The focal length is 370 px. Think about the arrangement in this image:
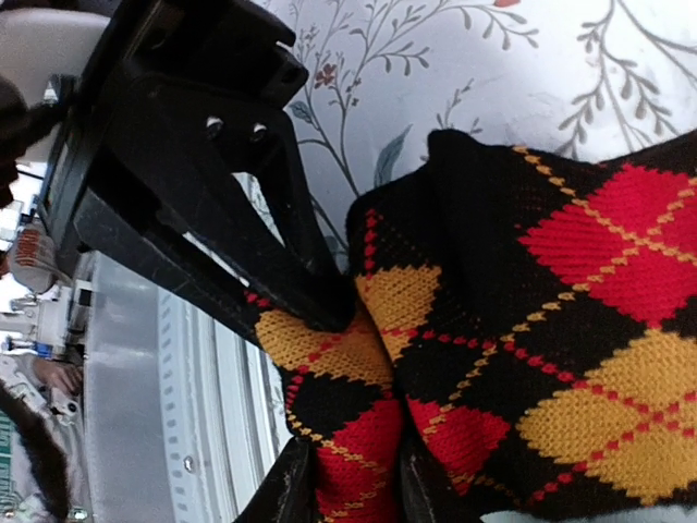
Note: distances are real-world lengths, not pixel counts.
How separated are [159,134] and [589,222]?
0.096 m

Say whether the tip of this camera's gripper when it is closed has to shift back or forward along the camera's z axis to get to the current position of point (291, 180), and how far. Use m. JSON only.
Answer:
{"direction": "forward", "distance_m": 0.019}

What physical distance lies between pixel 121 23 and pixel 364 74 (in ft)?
0.348

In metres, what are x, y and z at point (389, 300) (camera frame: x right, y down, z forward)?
(0.009, 0.010, 0.088)

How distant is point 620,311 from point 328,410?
0.068 meters

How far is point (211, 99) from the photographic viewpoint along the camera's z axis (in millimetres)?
83

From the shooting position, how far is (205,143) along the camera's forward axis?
77 millimetres

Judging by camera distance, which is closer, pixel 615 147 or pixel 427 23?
pixel 615 147

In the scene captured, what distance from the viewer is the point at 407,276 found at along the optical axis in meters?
0.087

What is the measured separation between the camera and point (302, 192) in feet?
0.370

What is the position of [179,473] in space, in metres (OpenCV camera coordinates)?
(-0.107, 0.133, 0.188)

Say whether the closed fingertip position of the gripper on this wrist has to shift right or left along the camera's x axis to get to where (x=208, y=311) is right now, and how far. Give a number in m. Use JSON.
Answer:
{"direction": "left", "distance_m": 0.040}

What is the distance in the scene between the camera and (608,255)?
65mm

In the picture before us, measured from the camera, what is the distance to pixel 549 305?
0.069m

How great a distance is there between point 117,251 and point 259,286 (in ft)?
0.147

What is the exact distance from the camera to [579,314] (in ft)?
0.215

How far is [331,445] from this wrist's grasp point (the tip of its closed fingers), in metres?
0.018

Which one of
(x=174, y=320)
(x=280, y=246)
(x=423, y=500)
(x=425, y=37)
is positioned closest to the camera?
(x=423, y=500)

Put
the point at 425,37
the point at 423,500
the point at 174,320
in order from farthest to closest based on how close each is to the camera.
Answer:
the point at 174,320, the point at 425,37, the point at 423,500

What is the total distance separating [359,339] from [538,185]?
2.21 inches

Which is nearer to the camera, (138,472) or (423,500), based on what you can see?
(423,500)

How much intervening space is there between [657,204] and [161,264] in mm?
121

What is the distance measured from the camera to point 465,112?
0.110 metres

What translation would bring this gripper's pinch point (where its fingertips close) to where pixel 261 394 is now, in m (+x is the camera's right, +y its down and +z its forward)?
(-0.039, 0.006, 0.055)

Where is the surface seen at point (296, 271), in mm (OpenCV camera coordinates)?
(-13, 3, 88)

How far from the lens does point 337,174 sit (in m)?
0.146

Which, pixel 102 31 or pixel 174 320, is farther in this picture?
pixel 174 320
